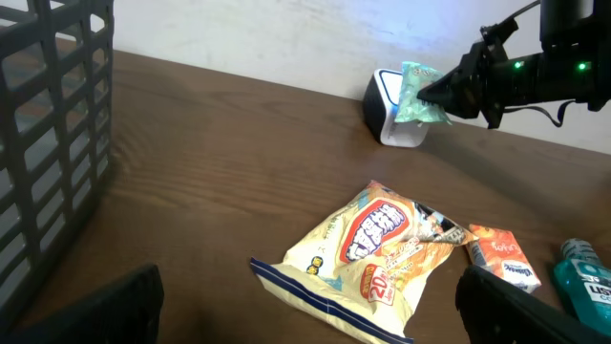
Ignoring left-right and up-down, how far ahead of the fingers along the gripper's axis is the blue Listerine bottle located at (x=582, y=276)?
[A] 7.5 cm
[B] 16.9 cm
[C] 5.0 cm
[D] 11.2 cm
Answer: [B] 16.9 cm
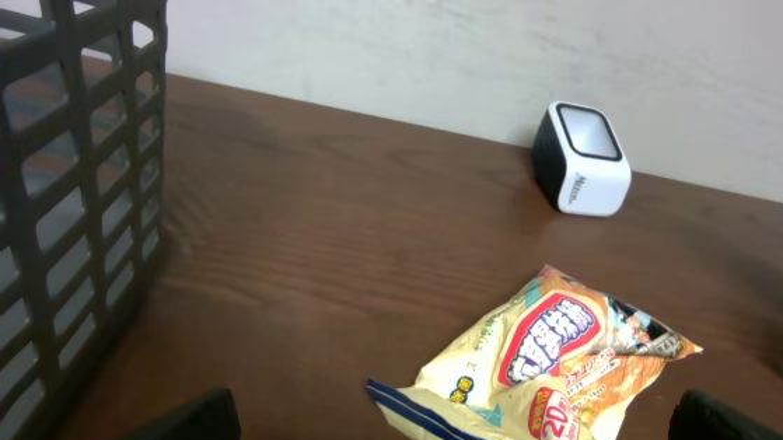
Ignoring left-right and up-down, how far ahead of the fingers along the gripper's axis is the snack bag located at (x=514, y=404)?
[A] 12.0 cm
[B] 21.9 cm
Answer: [A] 12.0 cm
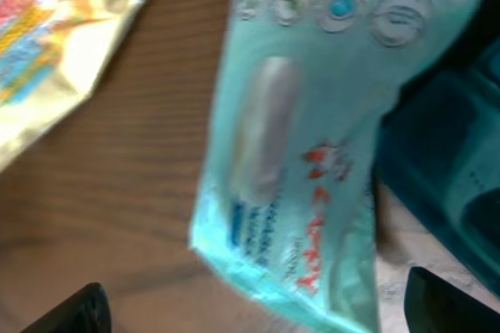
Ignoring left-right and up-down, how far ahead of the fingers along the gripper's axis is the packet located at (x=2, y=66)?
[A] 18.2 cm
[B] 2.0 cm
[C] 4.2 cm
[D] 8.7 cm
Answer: [D] 8.7 cm
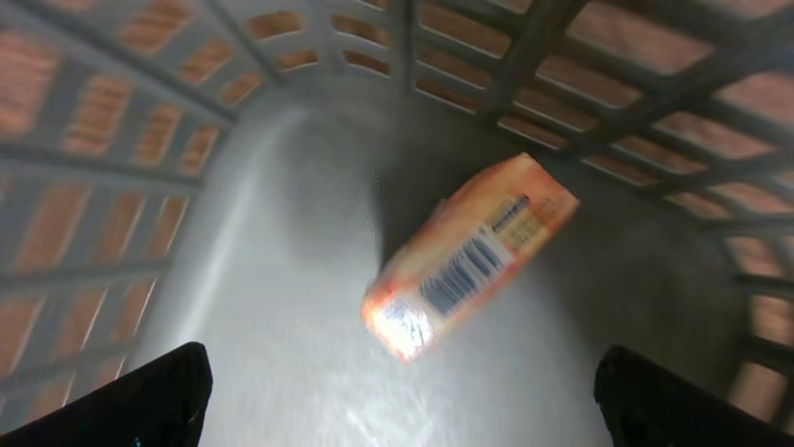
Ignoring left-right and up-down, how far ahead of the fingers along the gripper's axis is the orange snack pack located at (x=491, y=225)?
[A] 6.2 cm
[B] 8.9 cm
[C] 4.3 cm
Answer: [C] 4.3 cm
